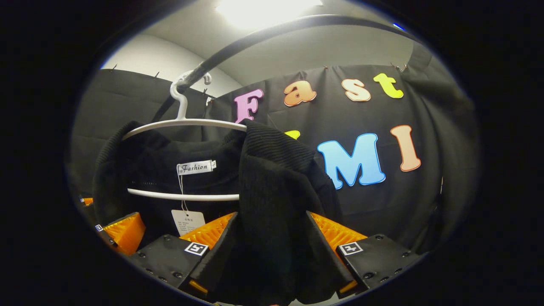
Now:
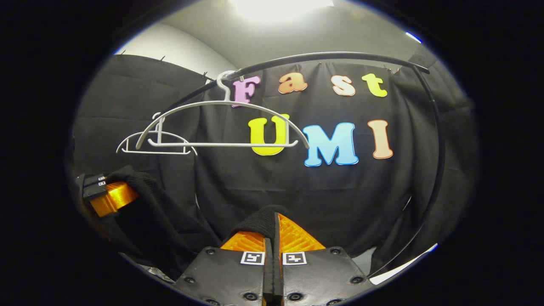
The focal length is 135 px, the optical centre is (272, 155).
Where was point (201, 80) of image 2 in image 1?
[202, 98]
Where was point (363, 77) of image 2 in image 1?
[374, 78]
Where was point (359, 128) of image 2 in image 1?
[382, 138]
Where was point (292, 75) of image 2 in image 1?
[298, 84]
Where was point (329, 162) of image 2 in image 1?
[351, 183]
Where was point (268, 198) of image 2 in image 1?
hidden
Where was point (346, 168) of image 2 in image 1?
[372, 188]
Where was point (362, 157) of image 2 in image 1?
[389, 173]
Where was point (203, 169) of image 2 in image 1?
hidden
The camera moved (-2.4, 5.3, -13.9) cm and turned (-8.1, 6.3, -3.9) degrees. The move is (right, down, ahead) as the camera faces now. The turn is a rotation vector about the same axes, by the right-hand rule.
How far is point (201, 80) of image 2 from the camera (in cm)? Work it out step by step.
In image 1: (202, 98)
Lens distortion: too large to triangulate
Depth by eye ≈ 110.5 cm
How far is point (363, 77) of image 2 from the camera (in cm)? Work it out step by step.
In image 1: (374, 78)
Lens distortion: too large to triangulate
Depth by eye ≈ 72.5 cm
